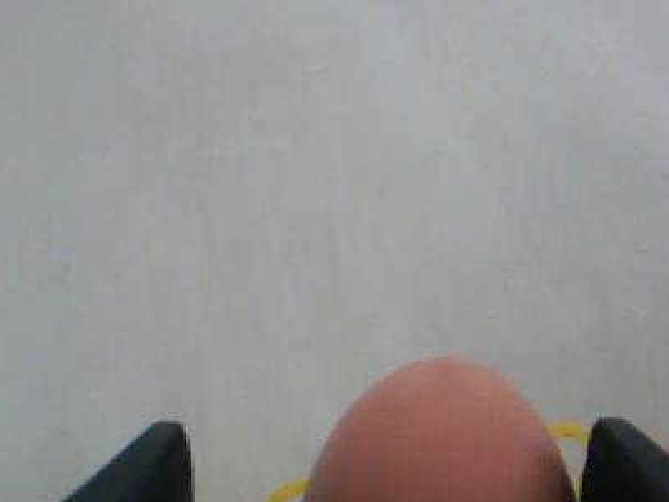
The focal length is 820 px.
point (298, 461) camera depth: 19.9 cm
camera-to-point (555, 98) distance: 30.7 cm
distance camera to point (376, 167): 28.1 cm
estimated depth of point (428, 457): 10.5 cm
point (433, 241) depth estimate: 25.4 cm
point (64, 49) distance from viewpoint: 34.1 cm
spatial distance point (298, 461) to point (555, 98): 17.9 cm
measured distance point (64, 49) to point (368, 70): 12.3 cm
